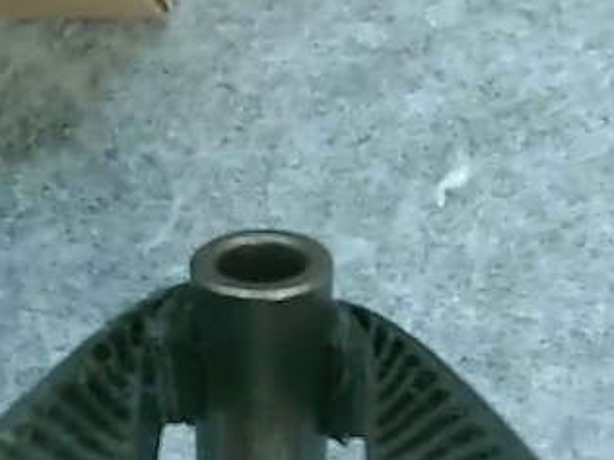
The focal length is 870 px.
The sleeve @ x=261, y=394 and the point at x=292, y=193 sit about 70 mm from each other.
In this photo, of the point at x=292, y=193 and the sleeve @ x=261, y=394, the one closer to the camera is the sleeve @ x=261, y=394.
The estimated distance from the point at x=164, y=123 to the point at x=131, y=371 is 83 mm.
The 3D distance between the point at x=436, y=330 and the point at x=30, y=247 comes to 84 mm.
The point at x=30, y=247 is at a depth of 181 mm.
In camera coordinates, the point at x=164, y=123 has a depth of 181 mm.
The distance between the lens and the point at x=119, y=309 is 180 mm.
